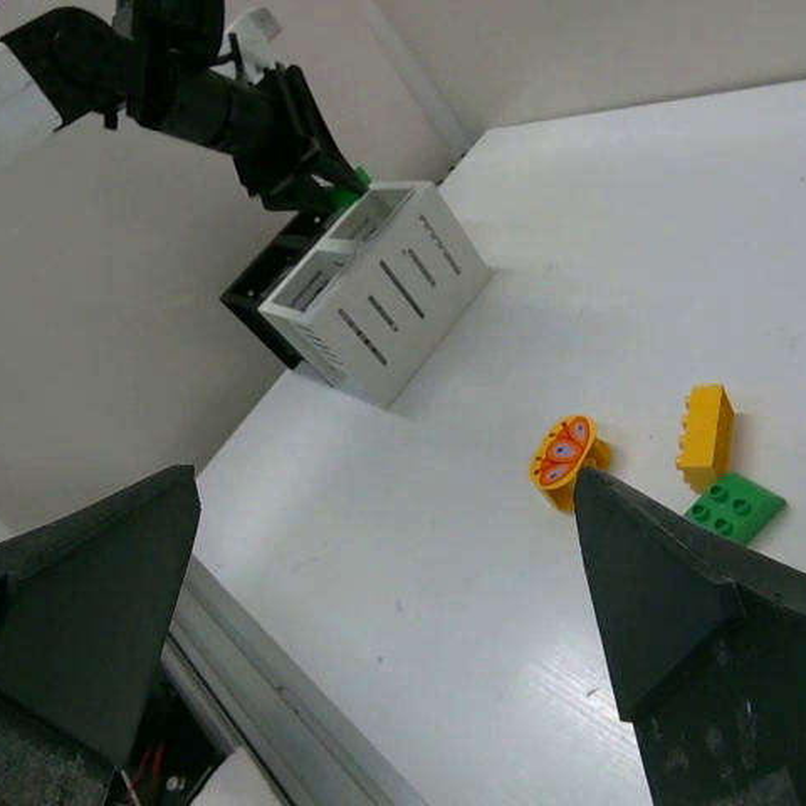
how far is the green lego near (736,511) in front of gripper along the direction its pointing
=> 11.2 cm
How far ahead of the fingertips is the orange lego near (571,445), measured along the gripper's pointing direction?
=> 19.1 cm
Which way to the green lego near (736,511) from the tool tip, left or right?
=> right
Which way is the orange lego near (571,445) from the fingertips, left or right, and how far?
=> 11.8 cm to the right
